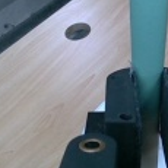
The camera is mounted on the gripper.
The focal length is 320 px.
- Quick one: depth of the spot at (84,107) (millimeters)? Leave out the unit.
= 479
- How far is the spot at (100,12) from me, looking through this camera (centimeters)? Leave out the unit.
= 62.2
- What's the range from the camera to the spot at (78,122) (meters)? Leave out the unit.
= 0.464
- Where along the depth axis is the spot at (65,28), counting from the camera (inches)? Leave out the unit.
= 24.2
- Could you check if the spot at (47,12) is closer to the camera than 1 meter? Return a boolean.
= False
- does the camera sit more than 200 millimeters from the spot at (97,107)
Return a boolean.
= True
